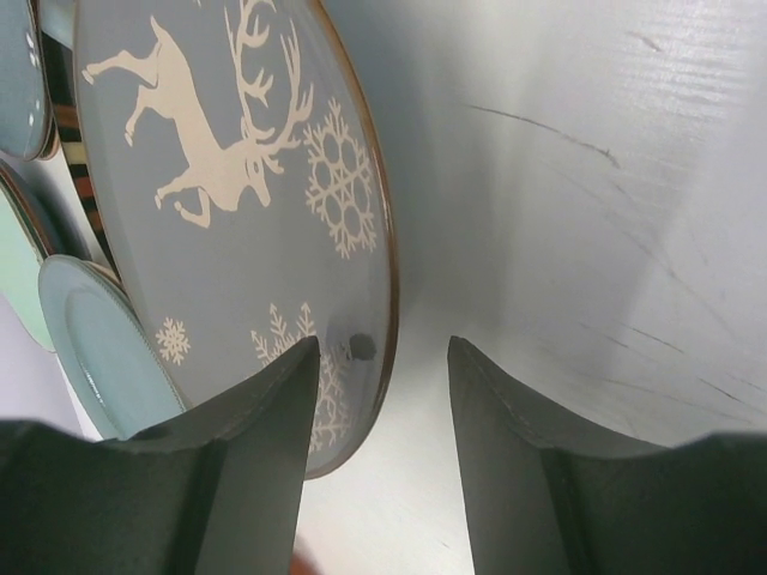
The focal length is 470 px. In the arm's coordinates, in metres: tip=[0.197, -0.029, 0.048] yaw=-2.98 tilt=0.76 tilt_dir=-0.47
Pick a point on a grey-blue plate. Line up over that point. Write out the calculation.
Grey-blue plate: at (124, 388)
Spot straight below the gripper: (443, 304)
Gap right in the picture ≈ -0.290 m
Gap up in the picture ≈ -0.163 m
Picture right, in the arm's axes = (cos(yaw), sin(yaw)) = (cos(-2.98), sin(-2.98)) = (-0.987, -0.161)
Picture up, in the arm's axes = (-sin(yaw), cos(yaw)) = (0.161, -0.987)
Move = gap right · picture right + gap up · picture up = -0.290 · (-0.987, -0.161) + (-0.163) · (0.161, -0.987) = (0.260, 0.208) m
New position = tip + move = (0.197, -0.029) + (0.260, 0.208) = (0.457, 0.179) m
Distance to move = √(0.260² + 0.208²) = 0.333 m
Lined up already (within 0.02 m)? 0.333 ≥ 0.02, so no
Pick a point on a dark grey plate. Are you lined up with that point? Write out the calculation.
Dark grey plate: at (230, 138)
Spot straight below the gripper: (443, 304)
Gap right in the picture ≈ -0.083 m
Gap up in the picture ≈ 0.056 m
Picture right, in the arm's axes = (cos(yaw), sin(yaw)) = (cos(-2.98), sin(-2.98)) = (-0.987, -0.161)
Picture up, in the arm's axes = (-sin(yaw), cos(yaw)) = (0.161, -0.987)
Move = gap right · picture right + gap up · picture up = -0.083 · (-0.987, -0.161) + 0.056 · (0.161, -0.987) = (0.091, -0.042) m
New position = tip + move = (0.197, -0.029) + (0.091, -0.042) = (0.288, -0.071) m
Distance to move = √(0.091² + (-0.042)²) = 0.100 m
Lined up (within 0.02 m)? 0.100 ≥ 0.02, so no
